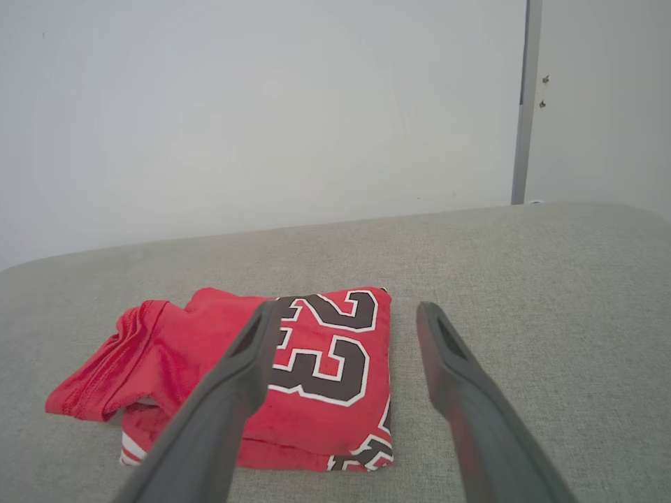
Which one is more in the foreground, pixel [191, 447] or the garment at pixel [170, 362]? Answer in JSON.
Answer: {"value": "pixel [191, 447]"}
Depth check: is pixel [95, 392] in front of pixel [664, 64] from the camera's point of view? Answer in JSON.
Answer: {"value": true}
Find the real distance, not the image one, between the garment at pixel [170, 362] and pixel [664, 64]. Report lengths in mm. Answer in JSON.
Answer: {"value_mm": 788}
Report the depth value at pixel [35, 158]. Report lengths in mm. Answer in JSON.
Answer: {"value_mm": 708}
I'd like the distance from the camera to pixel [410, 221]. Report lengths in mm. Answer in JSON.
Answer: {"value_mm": 435}
